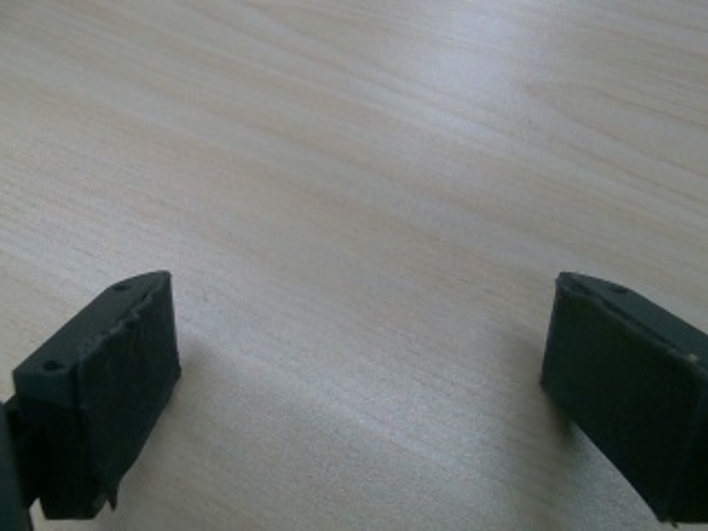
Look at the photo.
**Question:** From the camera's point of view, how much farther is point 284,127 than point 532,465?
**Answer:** around 3.8 centimetres

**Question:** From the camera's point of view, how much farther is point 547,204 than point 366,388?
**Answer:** around 2.6 centimetres

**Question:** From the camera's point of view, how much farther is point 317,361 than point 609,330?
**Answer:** around 3.3 centimetres

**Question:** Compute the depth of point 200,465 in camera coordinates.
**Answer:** around 9.6 centimetres

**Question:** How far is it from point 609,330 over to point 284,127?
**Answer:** around 10.0 centimetres

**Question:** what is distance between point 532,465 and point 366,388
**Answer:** around 3.7 centimetres

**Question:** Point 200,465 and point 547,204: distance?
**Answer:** around 10.7 centimetres

